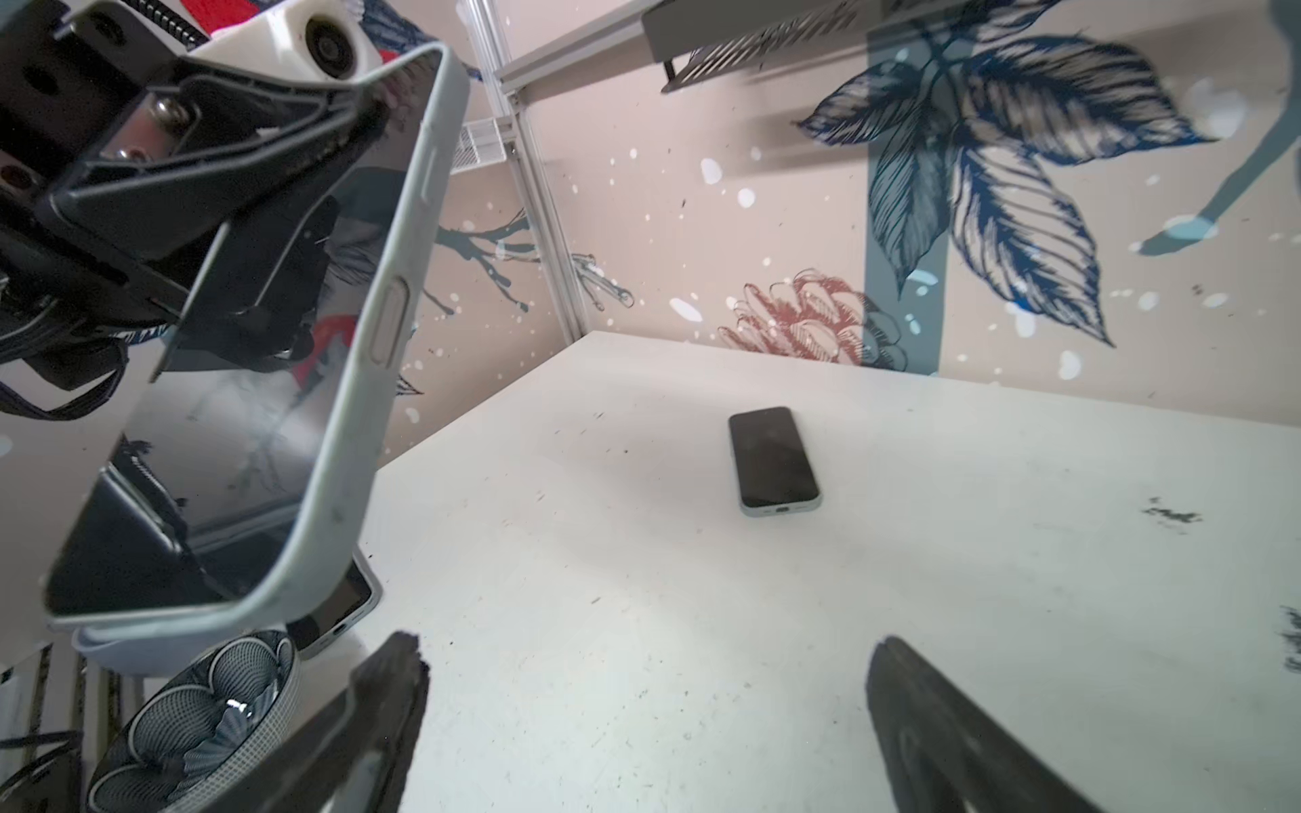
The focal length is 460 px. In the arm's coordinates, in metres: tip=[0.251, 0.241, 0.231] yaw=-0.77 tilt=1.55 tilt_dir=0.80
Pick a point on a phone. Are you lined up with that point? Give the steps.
Phone: at (774, 472)
Where the gripper would land if lowered straight down: below the image
Offset right in the image ≈ 0.087 m
Offset up in the image ≈ 0.300 m
Image right, in the arm's axes = (cos(yaw), sin(yaw)) = (cos(-0.77), sin(-0.77)) = (0.718, -0.696)
Image up, in the arm's axes = (-sin(yaw), cos(yaw)) = (0.696, 0.718)
Move = offset right × image right + offset up × image up = 0.087 × (0.718, -0.696) + 0.300 × (0.696, 0.718) = (0.271, 0.155) m
New position = tip + move = (0.251, 0.241) + (0.271, 0.155) = (0.522, 0.396) m
Length of the move = √(0.271² + 0.155²) = 0.312 m
Lined up (within 0.02 m)? 0.312 ≥ 0.02, so no
